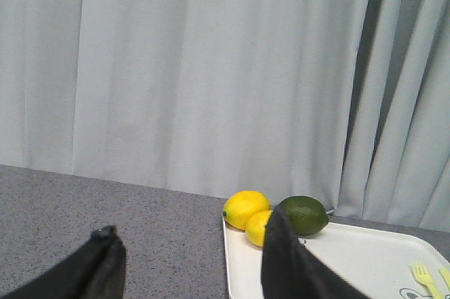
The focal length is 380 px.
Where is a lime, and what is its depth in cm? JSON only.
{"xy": [306, 211], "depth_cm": 64.1}
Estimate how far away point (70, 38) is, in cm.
65.9
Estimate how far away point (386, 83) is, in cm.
68.1
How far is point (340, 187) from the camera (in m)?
0.754
